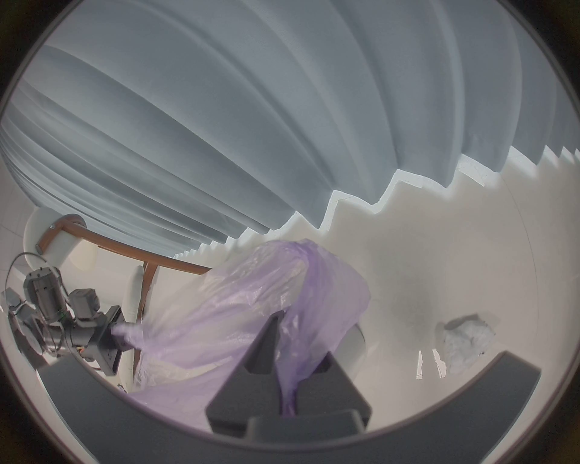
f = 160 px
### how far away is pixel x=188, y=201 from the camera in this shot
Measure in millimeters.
About 521 mm

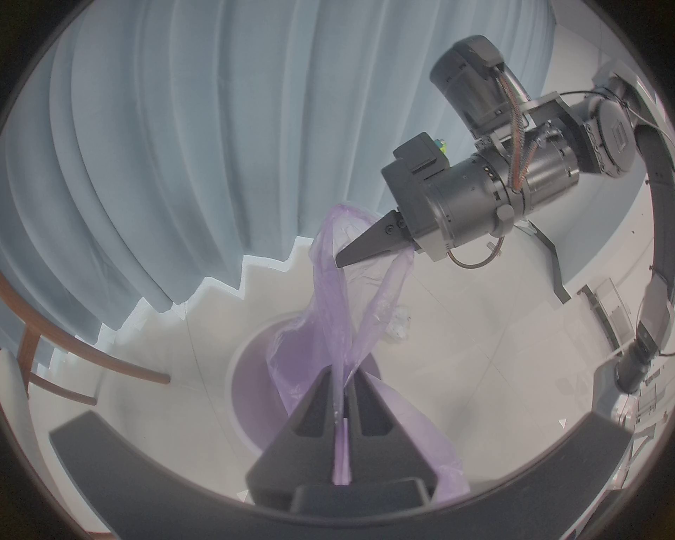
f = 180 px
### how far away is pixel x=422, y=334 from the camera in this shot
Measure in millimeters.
About 550 mm

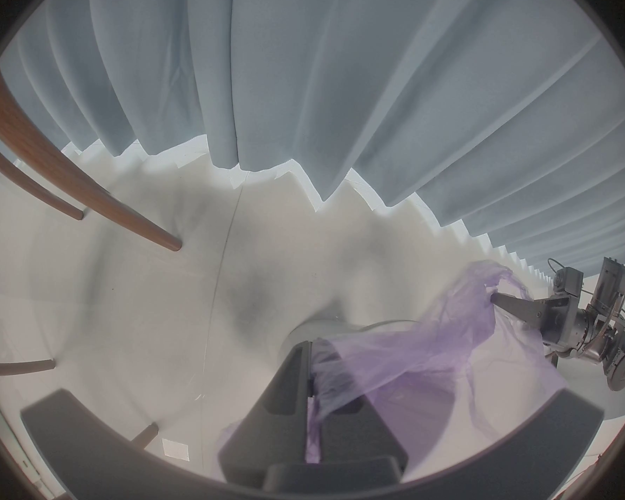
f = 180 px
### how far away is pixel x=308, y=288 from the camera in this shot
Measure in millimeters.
About 382 mm

